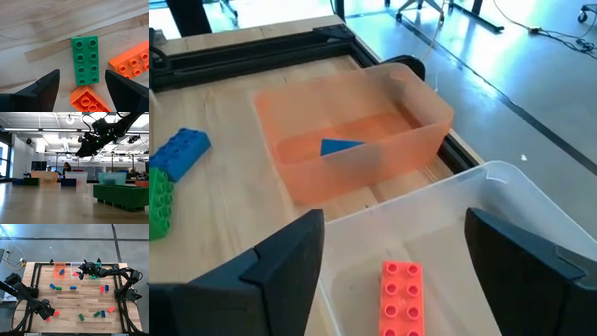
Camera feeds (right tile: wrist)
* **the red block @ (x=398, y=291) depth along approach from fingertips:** 8.4cm
